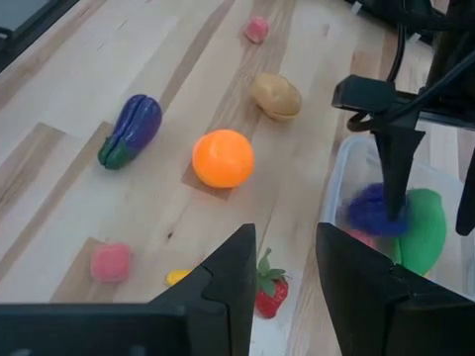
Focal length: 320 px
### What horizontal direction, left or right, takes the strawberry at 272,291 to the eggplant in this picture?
left

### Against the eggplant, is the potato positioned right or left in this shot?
right

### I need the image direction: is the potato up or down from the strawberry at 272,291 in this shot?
up

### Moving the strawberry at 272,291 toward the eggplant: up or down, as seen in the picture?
up

